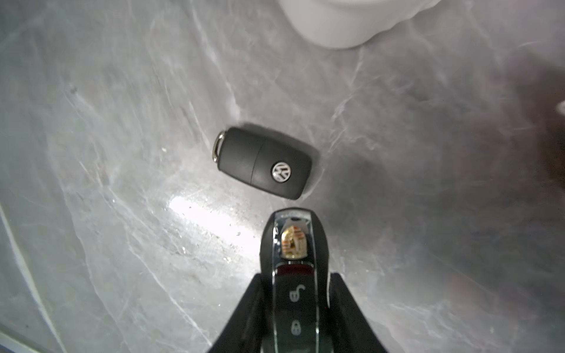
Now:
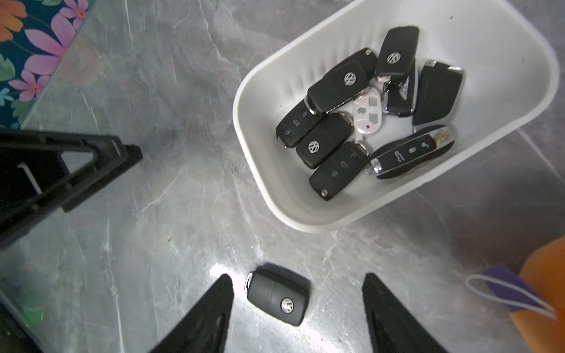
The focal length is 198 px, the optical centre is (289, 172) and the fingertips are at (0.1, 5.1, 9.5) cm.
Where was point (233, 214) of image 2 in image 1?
[187, 49]
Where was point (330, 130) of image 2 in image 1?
out of view
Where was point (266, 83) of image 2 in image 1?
out of view
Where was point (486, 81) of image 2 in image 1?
out of view
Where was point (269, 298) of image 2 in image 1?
[252, 164]
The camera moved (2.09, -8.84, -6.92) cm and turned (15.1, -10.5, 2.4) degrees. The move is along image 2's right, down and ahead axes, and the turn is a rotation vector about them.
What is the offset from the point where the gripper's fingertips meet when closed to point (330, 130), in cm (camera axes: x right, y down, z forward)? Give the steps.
In image 1: out of view, so can't triangulate
Depth by eye ≈ 21.8 cm
Right of the camera ≈ 4.5 cm
Down from the camera ≈ -4.3 cm
Offset = (right, down, depth) − fingertips = (4.5, -4.3, 21.8) − (0.1, 5.1, 9.5) = (4.4, -9.4, 12.3) cm
If I closed now, would that point be between the fingertips? no
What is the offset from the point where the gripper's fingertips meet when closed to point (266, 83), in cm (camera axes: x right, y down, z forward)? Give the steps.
In image 1: out of view, so can't triangulate
Depth by eye ≈ 21.1 cm
Right of the camera ≈ -2.4 cm
Down from the camera ≈ -8.8 cm
Offset = (right, down, depth) − fingertips = (-2.4, -8.8, 21.1) − (0.1, 5.1, 9.5) = (-2.5, -13.9, 11.6) cm
If I closed now, would that point be between the fingertips? no
